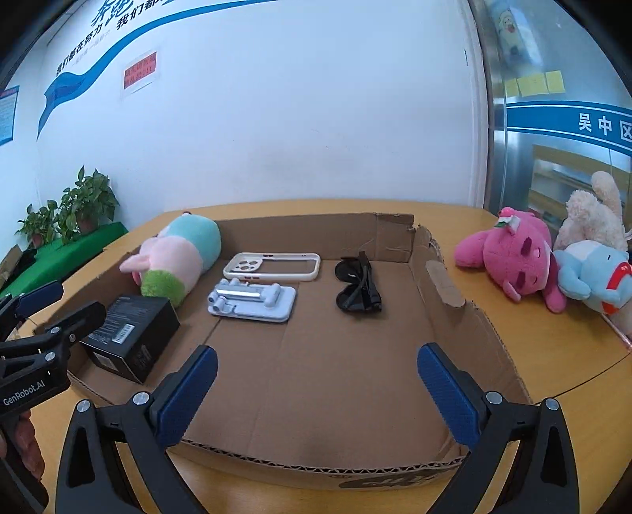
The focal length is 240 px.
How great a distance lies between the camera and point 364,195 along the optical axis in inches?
30.89

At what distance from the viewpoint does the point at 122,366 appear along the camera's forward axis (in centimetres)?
17.4

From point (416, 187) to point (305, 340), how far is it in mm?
705

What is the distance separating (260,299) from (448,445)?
248 millimetres

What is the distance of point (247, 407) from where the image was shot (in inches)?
7.08

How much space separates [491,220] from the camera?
0.582 meters

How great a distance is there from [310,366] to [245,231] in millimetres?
260

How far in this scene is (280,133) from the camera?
71.0 centimetres

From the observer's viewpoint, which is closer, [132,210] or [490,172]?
[490,172]

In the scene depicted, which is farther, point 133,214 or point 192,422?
point 133,214

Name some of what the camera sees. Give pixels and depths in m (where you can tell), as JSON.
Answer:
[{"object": "pink plush", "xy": [514, 257], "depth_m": 0.255}, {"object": "light blue plush", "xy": [593, 277]}, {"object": "black box", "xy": [134, 336], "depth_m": 0.191}, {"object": "cream plush", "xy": [593, 214]}, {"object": "pale blue phone stand", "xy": [253, 301], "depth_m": 0.288}, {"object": "cream phone case", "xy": [273, 267], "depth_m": 0.377}]

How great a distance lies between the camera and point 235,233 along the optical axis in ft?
1.301

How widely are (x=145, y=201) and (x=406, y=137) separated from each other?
43.45 inches

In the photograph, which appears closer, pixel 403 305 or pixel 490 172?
pixel 403 305

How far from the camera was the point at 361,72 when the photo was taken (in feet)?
1.863

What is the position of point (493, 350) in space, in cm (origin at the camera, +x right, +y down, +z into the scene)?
(12.6, 5.3, 13.0)

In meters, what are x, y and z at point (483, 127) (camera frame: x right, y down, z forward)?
(0.578, -0.499, 0.569)

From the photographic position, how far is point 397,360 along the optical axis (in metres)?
0.215
